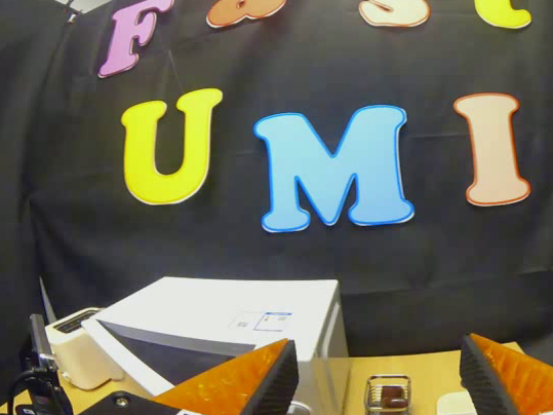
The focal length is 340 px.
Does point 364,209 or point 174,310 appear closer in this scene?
point 174,310

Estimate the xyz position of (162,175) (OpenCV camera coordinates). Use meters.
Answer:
(-0.277, -0.083, 0.753)

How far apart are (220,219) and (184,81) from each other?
15.23 inches

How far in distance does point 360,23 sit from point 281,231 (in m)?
0.577

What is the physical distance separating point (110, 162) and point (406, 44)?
2.624 ft

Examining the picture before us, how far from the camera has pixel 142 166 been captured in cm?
76.3

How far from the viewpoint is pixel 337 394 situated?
17.32 inches

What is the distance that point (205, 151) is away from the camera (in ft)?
2.390

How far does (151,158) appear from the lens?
0.757 m

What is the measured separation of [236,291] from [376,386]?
30.4cm

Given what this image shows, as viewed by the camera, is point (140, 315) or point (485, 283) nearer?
point (140, 315)

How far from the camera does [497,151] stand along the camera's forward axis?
23.09 inches

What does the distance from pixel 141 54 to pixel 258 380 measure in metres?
0.933

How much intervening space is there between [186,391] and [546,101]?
0.876 metres

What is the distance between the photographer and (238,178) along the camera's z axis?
72.0cm

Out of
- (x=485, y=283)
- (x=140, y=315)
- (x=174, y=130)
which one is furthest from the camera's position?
(x=174, y=130)

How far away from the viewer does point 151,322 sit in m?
0.439

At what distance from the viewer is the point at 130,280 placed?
0.792m

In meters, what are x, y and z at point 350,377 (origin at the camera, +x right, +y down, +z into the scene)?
(0.124, 0.393, 0.577)

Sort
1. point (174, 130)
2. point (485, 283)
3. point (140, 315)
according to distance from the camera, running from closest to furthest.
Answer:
point (140, 315), point (485, 283), point (174, 130)

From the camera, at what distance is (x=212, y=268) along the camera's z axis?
74.3 centimetres

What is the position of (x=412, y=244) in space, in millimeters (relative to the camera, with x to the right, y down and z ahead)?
(284, 92, 643)

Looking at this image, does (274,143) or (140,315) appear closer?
(140,315)
